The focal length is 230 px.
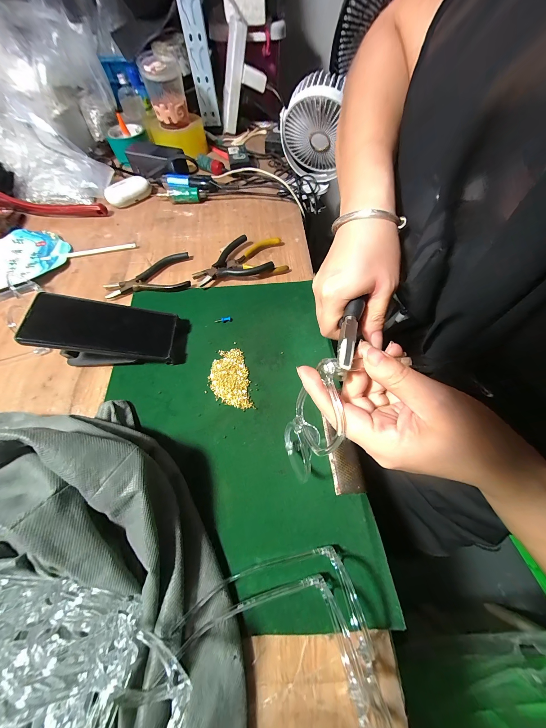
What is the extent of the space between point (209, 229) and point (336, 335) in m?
0.391

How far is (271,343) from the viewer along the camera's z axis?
0.339m

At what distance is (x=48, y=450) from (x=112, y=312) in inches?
7.61

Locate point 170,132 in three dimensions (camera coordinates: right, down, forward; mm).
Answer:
(-243, -546, 543)

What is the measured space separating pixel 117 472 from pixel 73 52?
86.6cm

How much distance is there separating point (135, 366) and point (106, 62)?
2.521 ft

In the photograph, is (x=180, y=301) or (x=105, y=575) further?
(x=180, y=301)

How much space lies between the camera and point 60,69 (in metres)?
0.501

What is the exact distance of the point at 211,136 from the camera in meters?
0.615

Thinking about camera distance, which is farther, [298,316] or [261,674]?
[298,316]

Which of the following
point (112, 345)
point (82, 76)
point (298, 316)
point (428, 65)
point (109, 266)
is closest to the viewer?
point (428, 65)

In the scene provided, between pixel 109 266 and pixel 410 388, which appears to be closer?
pixel 410 388

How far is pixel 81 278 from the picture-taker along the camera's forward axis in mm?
407

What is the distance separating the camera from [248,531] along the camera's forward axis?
242mm

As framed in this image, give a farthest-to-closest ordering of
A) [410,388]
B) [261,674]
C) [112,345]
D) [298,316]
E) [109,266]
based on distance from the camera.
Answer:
[109,266], [298,316], [112,345], [261,674], [410,388]

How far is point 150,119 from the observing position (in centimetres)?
56.3

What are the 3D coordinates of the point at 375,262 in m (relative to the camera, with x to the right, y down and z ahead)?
(0.078, -0.077, 0.174)

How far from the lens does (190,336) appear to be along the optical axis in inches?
13.59

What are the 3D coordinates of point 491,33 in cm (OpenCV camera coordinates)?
(13.1, -19.7, 13.7)

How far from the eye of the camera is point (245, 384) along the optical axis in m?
0.309

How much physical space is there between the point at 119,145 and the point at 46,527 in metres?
0.726

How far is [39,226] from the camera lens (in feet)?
1.618

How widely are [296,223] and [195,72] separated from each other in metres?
0.479
